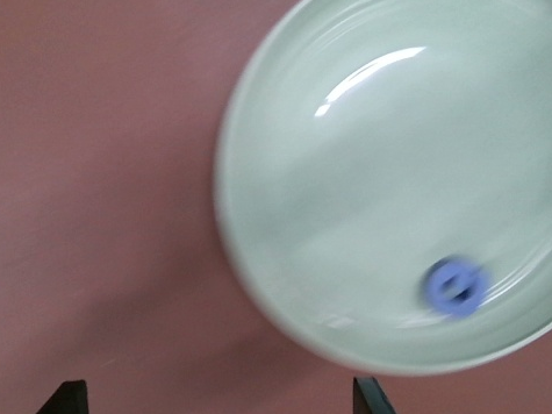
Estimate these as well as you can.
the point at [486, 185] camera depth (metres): 0.233
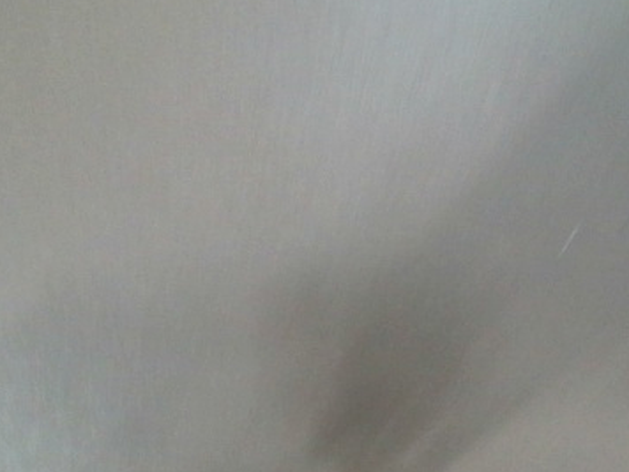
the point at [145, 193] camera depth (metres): 0.191
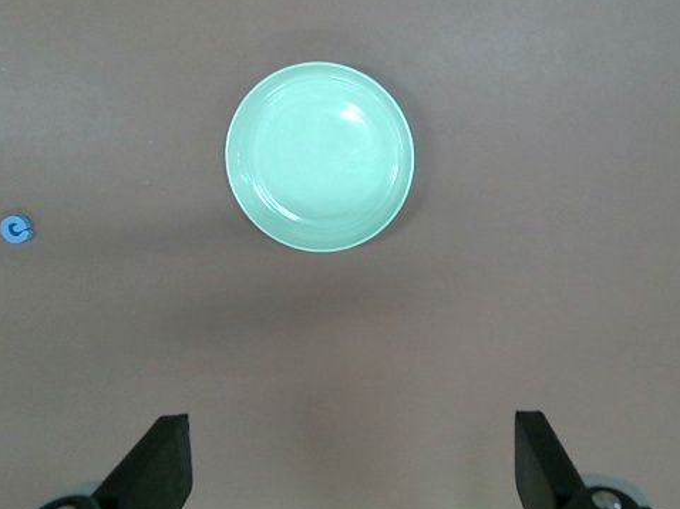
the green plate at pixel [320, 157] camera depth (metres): 0.594
